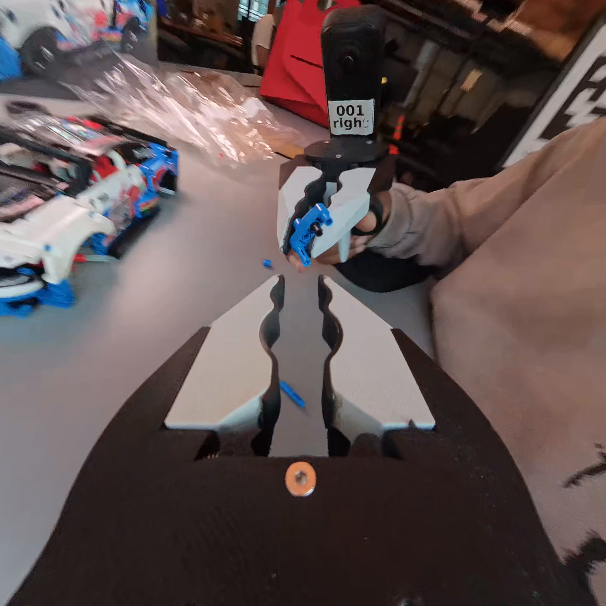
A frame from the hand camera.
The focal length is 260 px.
closer to viewer point (543, 37) vs point (292, 177): point (292, 177)
point (87, 287) depth value (meters): 0.206
estimated depth of point (432, 50) (meters): 4.322
estimated depth of point (488, 131) (meters): 1.147
point (487, 343) depth estimate (meters): 0.234
point (244, 282) camera range (meters): 0.269
